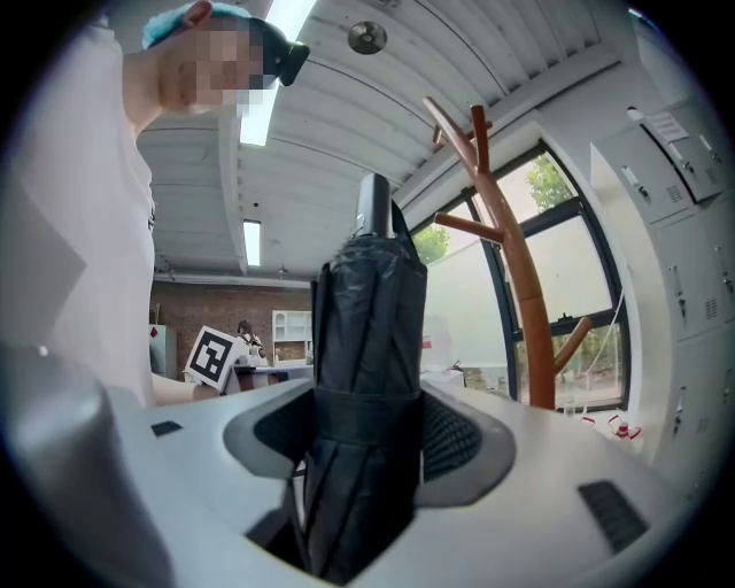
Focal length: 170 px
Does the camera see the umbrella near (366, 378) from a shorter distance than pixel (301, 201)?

yes

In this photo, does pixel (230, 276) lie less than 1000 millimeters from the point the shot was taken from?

no

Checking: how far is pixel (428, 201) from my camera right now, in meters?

1.797 meters

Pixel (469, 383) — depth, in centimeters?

155.5 centimeters

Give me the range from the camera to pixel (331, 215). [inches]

92.0 inches

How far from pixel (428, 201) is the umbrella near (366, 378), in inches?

85.1 inches

